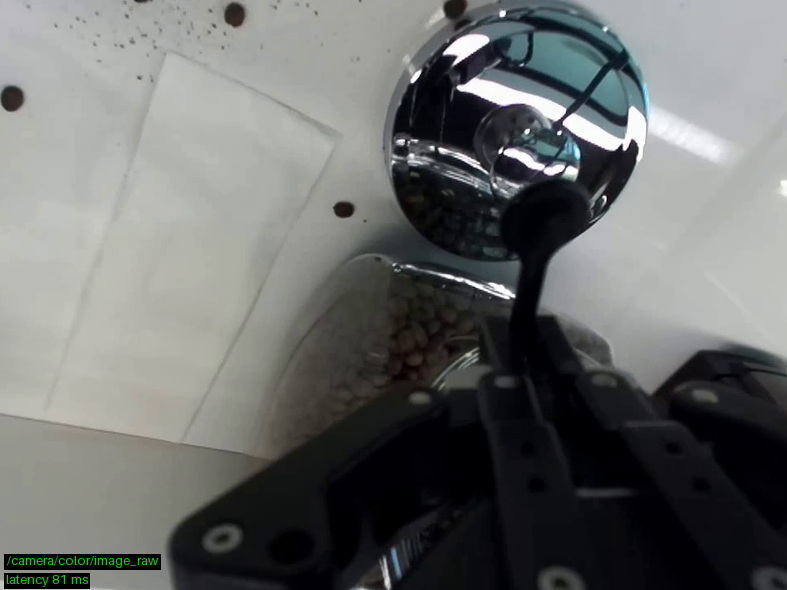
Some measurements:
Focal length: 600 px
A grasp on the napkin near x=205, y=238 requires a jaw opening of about 0.080 m.
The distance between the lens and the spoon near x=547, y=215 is 0.135 m.
